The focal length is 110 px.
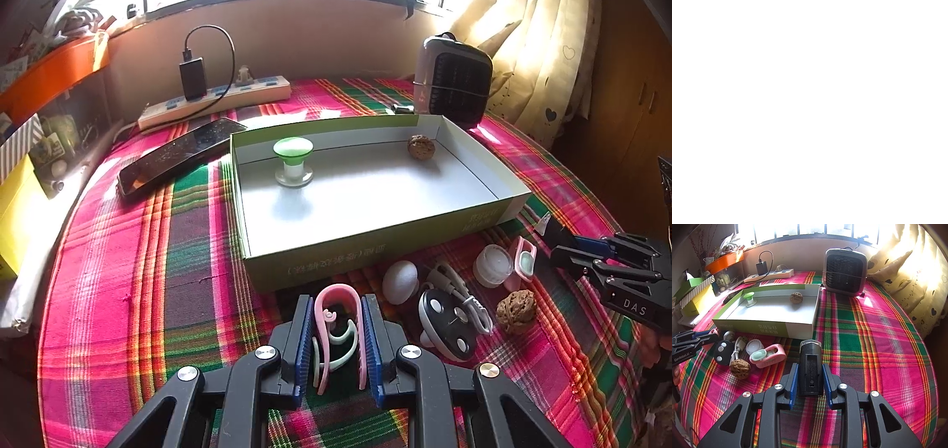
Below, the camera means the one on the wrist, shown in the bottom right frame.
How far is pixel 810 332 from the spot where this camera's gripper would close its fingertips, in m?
0.05

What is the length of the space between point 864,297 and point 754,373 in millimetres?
336

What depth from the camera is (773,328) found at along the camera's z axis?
15.9 centimetres

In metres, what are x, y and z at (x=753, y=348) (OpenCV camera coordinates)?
(-0.081, 0.014, 0.140)

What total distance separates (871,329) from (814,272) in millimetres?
418

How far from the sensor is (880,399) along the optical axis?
0.185ft

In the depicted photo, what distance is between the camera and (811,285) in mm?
236

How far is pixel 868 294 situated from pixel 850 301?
0.394ft

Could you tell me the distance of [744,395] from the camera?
6.3cm

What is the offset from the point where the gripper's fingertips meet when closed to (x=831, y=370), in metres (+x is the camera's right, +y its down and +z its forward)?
(0.029, 0.005, 0.007)

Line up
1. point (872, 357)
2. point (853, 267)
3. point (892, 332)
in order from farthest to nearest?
point (853, 267), point (892, 332), point (872, 357)

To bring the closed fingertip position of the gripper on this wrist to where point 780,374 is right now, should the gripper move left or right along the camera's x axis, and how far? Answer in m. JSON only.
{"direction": "left", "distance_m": 0.041}

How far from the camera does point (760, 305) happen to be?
24.7 cm

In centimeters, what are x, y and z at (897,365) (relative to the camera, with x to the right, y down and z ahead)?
(15.1, 4.5, 13.0)

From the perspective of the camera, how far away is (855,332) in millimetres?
179

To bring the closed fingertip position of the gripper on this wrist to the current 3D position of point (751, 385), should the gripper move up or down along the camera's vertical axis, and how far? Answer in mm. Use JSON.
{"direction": "down", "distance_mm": 28}

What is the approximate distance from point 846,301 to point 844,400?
0.24 meters

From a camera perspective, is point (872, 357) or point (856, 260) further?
point (856, 260)

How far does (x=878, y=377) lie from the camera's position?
123 mm

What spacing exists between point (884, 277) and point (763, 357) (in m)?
0.56

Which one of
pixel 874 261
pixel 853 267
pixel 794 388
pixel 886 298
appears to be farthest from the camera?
pixel 874 261

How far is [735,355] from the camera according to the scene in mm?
142

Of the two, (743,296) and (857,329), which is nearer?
(857,329)

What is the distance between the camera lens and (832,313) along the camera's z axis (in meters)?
0.22

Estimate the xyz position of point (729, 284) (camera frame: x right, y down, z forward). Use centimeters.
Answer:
(-47.6, -33.5, 43.8)

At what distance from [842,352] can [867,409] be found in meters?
0.10

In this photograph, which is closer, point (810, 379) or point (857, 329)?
point (810, 379)
